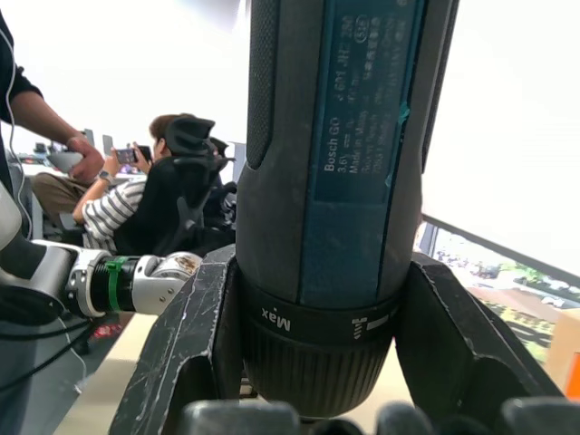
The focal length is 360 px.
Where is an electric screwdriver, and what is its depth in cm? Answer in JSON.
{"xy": [329, 189], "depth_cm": 6.2}
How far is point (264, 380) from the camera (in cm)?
8.5
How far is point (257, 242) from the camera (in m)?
0.07
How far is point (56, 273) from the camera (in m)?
0.33
